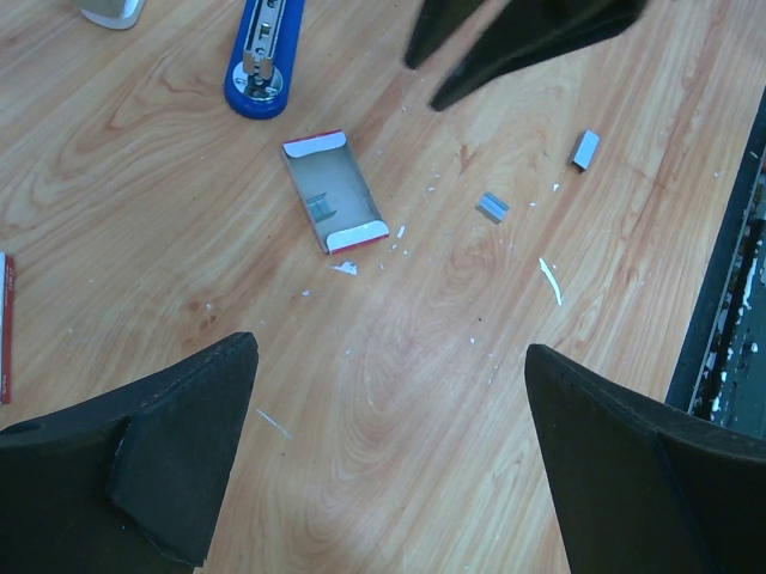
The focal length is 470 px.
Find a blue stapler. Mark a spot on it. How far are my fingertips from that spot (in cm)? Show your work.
Where the fingertips would meet: at (387, 349), depth ~ 14.9 cm
Blue stapler: at (259, 74), depth ~ 26.6 cm
Ahead = object depth - fingertip depth = 26.6 - 14.9 = 11.7 cm
Right of the fingertips ~ -7.4 cm
Down from the fingertips ~ -14.3 cm
Straight-line distance = sqrt(ahead**2 + right**2 + down**2) = sqrt(11.7**2 + (-7.4)**2 + (-14.3)**2) = 19.9 cm
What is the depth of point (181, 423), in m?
0.098
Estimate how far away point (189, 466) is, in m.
0.103
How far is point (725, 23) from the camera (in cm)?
44.5
